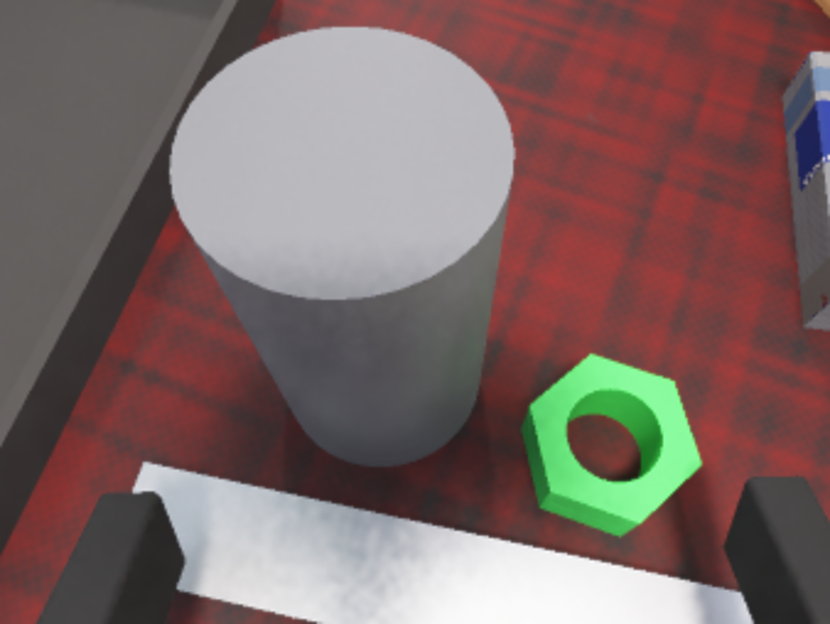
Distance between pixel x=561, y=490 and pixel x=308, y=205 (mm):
65 millimetres
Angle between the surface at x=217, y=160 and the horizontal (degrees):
0 degrees
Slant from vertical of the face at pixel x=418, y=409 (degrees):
0 degrees
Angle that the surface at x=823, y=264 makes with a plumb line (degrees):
1 degree
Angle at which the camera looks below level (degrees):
63 degrees
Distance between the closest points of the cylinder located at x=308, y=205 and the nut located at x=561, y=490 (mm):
10 millimetres
